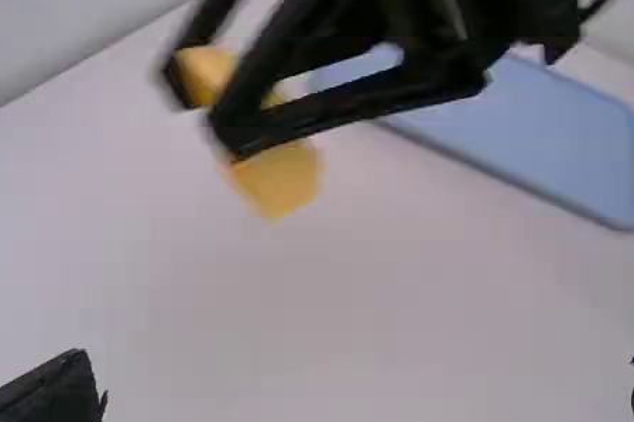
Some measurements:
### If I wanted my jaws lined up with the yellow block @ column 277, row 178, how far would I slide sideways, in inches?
Close to 1.1in left.

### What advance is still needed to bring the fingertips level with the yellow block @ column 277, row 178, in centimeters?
It's 8.4cm.

